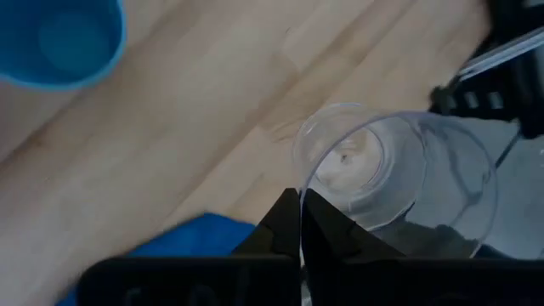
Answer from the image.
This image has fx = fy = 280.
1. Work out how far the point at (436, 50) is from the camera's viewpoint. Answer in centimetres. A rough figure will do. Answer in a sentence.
The estimated depth of the point at (436, 50) from the camera is 45 cm.
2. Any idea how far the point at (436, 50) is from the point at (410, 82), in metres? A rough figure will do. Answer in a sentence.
Measured point to point, the point at (436, 50) and the point at (410, 82) are 0.08 m apart.
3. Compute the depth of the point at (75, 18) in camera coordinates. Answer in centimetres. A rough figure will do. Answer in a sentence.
Relative to the camera, the point at (75, 18) sits at a depth of 23 cm.
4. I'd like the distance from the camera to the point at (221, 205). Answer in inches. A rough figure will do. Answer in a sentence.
Along the camera's viewing axis, the point at (221, 205) is 13 in out.
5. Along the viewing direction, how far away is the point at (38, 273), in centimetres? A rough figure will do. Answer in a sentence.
Looking through the camera, the point at (38, 273) is about 25 cm away.
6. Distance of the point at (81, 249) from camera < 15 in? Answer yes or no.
Yes.
